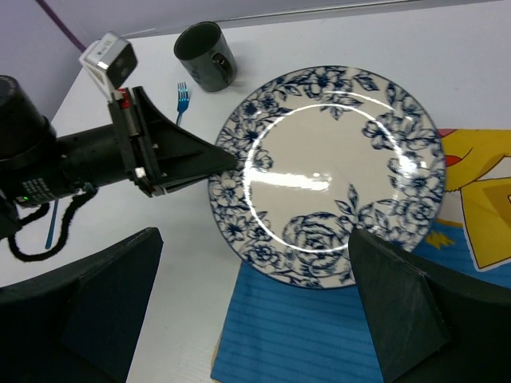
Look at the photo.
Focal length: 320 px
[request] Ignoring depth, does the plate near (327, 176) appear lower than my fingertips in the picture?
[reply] no
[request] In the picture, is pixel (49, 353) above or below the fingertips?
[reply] below
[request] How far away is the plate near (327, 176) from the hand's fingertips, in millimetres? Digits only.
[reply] 169
